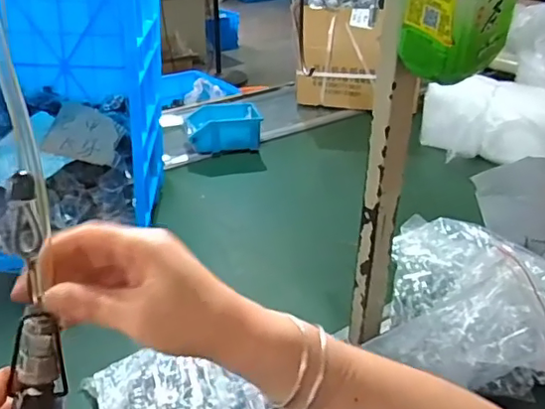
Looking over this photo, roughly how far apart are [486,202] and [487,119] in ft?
1.499

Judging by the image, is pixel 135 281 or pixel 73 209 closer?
pixel 135 281

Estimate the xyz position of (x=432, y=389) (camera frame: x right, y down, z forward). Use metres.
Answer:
(0.100, 0.116, 0.362)

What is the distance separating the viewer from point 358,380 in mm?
345

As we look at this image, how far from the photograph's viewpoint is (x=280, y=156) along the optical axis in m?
1.302

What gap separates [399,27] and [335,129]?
0.891 metres

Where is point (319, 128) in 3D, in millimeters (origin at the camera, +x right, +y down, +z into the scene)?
(121, -200, 1449)

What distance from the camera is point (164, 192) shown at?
1154mm

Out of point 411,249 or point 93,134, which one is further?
point 93,134

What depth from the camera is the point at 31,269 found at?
0.295 meters

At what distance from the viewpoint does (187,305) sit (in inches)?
12.39

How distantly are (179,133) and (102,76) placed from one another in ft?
1.101

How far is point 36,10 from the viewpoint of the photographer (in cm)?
98.5

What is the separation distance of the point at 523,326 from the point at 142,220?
558 millimetres

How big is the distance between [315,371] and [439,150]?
1.115m

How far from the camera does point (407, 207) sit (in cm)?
108.8

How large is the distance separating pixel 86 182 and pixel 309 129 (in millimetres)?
666

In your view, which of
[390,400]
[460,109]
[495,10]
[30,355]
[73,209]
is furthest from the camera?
[460,109]

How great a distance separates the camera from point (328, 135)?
1.407m

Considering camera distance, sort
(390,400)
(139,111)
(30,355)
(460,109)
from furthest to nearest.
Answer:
(460,109), (139,111), (390,400), (30,355)

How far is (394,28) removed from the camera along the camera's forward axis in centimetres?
55.4

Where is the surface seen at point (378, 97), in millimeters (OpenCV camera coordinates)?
(116, -117, 606)
